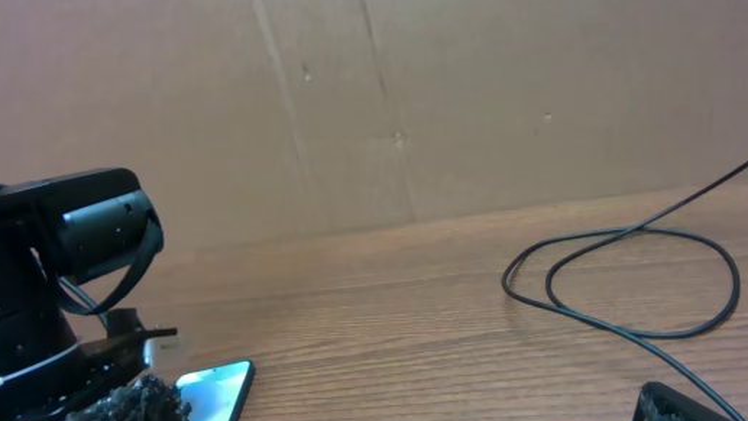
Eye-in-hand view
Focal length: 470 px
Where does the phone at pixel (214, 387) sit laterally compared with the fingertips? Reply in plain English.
The left/right gap between the gripper fingers and the phone at pixel (214, 387) measures 0.172m left.
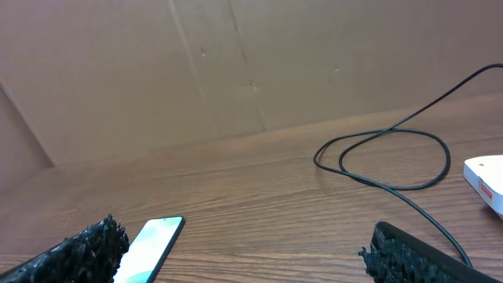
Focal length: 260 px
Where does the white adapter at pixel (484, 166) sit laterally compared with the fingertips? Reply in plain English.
The left/right gap between the gripper fingers and the white adapter at pixel (484, 166) measures 0.277m right.
